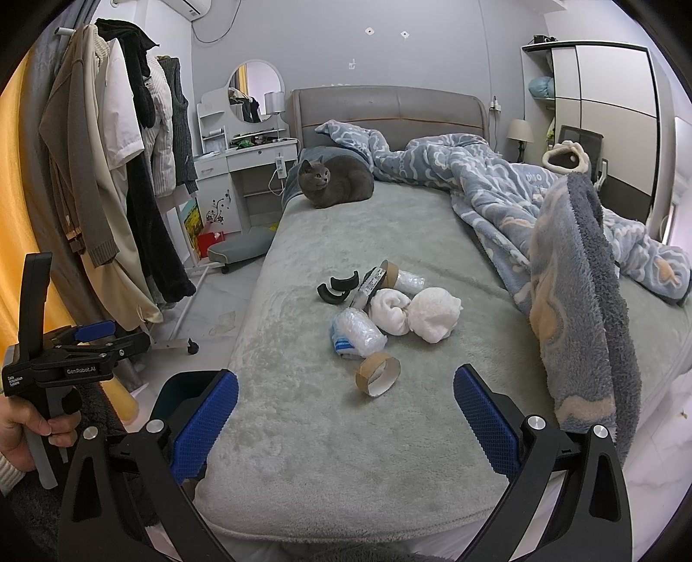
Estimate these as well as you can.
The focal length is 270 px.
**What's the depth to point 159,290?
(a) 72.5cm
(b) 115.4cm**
a

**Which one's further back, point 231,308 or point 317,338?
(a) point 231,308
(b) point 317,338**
a

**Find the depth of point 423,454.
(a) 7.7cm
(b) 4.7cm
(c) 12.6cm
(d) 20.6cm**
d

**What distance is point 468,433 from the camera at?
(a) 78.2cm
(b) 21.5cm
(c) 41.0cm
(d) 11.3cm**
b

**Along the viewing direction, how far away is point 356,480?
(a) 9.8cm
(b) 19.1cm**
b

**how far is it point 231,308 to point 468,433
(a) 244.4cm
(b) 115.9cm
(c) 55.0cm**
b

